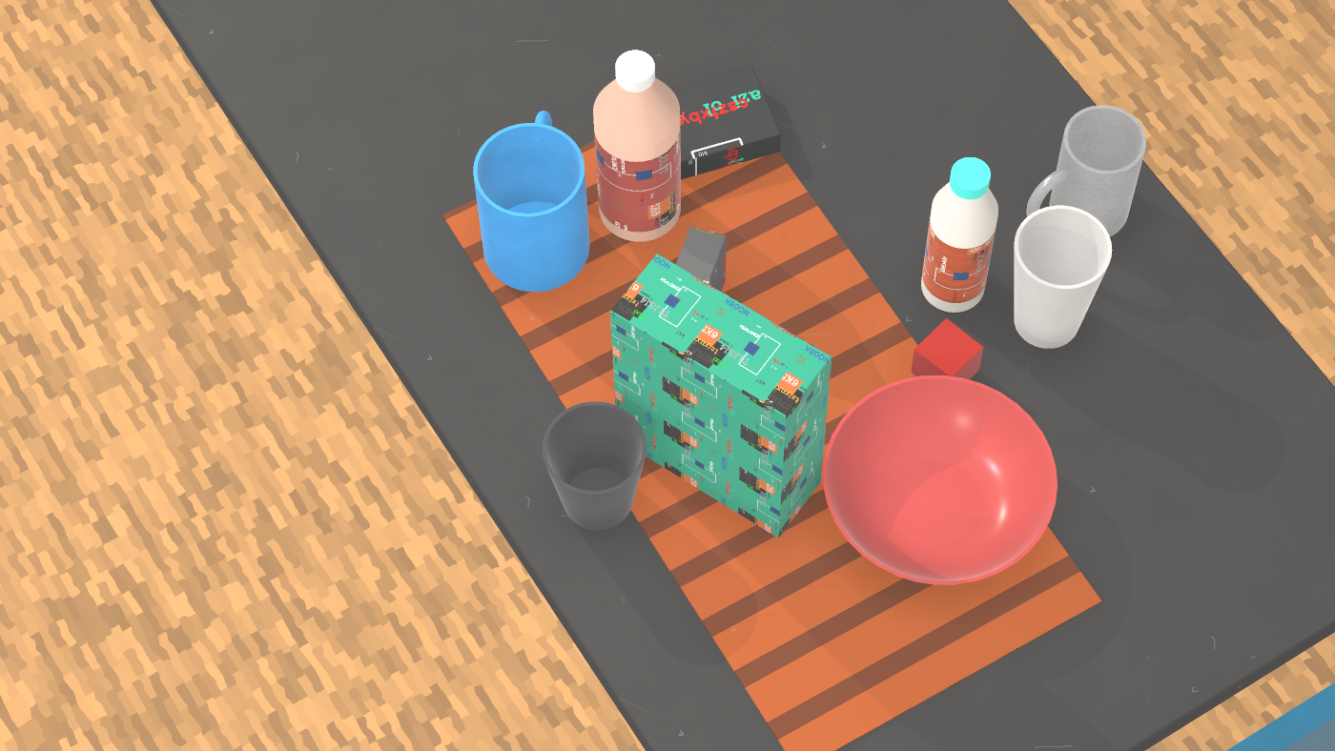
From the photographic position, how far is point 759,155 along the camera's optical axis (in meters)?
2.284

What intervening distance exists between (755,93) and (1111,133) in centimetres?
29.5

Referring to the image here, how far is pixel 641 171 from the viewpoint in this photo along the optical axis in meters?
2.157

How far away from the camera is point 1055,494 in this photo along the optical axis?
2.082 metres

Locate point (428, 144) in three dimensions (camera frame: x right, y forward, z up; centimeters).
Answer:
(-19.9, 229.9, 19.3)

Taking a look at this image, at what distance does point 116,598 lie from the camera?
3.043 meters

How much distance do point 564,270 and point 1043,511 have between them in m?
0.432

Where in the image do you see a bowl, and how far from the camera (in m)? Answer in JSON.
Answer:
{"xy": [939, 479], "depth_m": 2.139}

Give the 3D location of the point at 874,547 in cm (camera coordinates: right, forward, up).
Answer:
(15.8, 209.5, -13.1)

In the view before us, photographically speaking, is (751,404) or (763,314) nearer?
(751,404)

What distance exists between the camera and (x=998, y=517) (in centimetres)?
212.0

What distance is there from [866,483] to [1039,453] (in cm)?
13.5

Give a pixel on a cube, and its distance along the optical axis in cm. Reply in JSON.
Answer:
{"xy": [947, 354], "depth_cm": 215.3}

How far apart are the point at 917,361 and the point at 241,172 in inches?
53.71

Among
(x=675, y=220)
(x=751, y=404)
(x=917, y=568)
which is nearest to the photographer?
(x=751, y=404)

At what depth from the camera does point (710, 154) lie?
225.9cm

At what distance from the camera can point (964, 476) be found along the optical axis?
2.140m

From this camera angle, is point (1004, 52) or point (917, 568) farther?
point (1004, 52)

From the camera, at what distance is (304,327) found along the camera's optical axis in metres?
3.205
